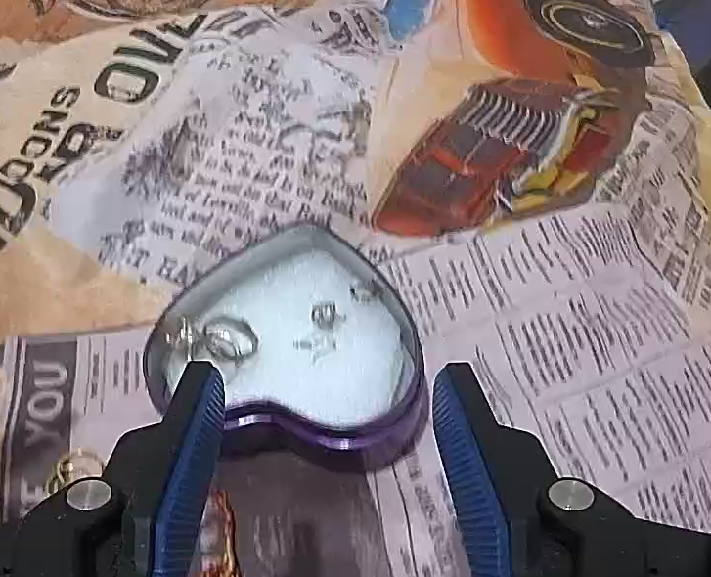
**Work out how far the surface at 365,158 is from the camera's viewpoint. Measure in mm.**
Around 295 millimeters.

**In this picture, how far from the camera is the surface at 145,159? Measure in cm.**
Approximately 28.0 centimeters.

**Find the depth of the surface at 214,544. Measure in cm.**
Maybe 18.7 centimeters.

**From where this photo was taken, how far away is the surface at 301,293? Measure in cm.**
Depth: 24.0 centimeters.

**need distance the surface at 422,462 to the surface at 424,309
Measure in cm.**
roughly 7.0 centimeters

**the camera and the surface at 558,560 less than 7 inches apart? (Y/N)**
Y

